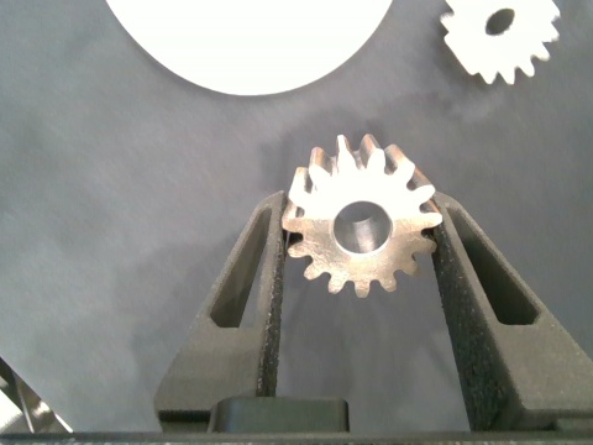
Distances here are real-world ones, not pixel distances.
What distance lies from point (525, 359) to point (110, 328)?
0.21 m

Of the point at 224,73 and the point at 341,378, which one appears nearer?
the point at 224,73

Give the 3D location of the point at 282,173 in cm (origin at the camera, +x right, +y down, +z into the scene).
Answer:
(-0.7, -2.4, 19.7)

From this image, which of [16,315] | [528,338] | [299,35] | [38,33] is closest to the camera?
[528,338]

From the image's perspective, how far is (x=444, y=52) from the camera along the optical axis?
17.7cm

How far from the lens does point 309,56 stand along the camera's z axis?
0.18 metres

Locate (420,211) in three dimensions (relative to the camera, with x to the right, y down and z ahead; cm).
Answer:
(3.1, -0.3, 10.0)

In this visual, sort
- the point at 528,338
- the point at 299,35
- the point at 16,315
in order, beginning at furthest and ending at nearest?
the point at 16,315 > the point at 299,35 > the point at 528,338

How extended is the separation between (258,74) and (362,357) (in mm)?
150

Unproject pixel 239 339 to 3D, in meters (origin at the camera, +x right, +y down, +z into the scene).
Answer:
(-0.010, 0.021, 0.073)

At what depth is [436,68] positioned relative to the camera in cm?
17.9

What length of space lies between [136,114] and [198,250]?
74 mm

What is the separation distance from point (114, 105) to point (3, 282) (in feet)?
0.39

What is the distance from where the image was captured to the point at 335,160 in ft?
0.35

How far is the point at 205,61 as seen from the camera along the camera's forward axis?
185 mm

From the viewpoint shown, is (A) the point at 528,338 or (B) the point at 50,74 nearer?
(A) the point at 528,338

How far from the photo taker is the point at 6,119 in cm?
21.0

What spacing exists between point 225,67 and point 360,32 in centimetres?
6.2

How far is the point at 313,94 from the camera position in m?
0.19

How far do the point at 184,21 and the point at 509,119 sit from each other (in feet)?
0.51

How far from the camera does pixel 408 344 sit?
0.20 metres

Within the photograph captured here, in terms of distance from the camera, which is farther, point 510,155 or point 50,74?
point 50,74

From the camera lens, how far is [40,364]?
23.4 cm
